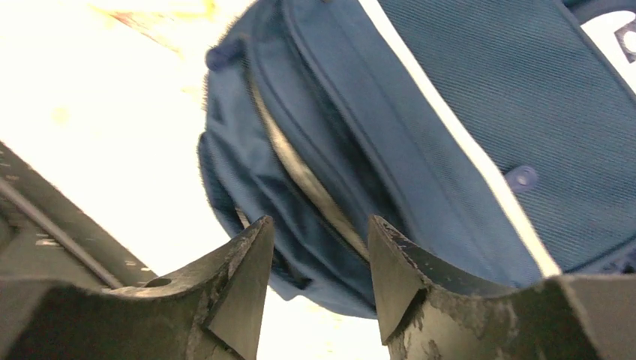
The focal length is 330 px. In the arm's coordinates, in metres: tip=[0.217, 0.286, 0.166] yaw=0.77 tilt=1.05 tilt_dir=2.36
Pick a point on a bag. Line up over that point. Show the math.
Bag: at (465, 97)
Where the gripper would land: (324, 227)
Offset right in the picture ≈ 0.082 m
Offset up in the picture ≈ 0.072 m
Picture right, in the arm's axes = (cos(yaw), sin(yaw)) = (cos(0.77), sin(0.77)) = (0.718, 0.696)
Picture up, in the arm's axes = (-sin(yaw), cos(yaw)) = (-0.696, 0.718)
Move = offset right × picture right + offset up × picture up = 0.082 × (0.718, 0.696) + 0.072 × (-0.696, 0.718) = (0.009, 0.109) m
New position = tip + move = (0.217, 0.286) + (0.009, 0.109) = (0.226, 0.395) m
Length of the move = √(0.009² + 0.109²) = 0.109 m
Lined up to begin with (within 0.02 m)? 0.109 ≥ 0.02, so no
